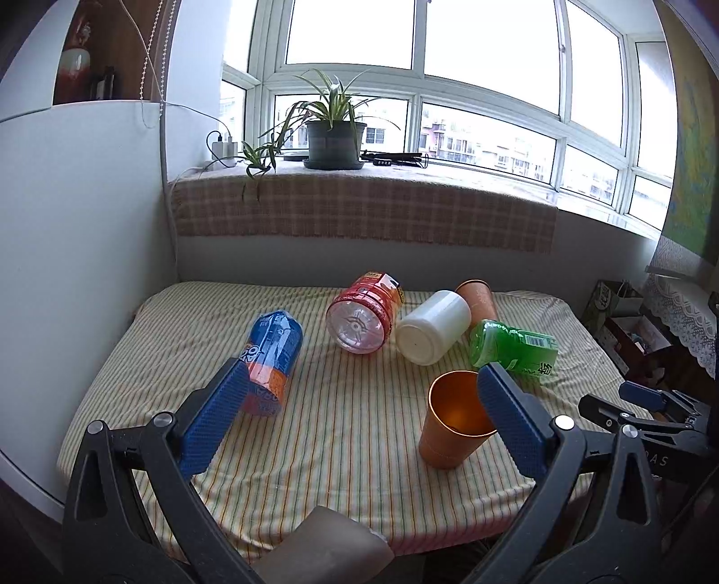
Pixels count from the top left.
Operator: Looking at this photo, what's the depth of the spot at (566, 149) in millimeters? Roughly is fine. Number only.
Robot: 1122
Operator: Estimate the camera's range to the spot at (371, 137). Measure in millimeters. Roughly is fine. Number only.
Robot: 1165
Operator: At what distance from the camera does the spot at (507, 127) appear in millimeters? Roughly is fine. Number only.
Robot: 1114
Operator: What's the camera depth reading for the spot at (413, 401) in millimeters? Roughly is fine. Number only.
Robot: 294
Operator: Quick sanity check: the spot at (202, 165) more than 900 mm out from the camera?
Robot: No.
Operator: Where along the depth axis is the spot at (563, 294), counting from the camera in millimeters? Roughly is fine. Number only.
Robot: 660
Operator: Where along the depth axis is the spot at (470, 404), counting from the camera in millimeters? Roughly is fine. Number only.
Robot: 230
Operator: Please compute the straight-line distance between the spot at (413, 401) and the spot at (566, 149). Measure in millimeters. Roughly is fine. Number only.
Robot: 1676
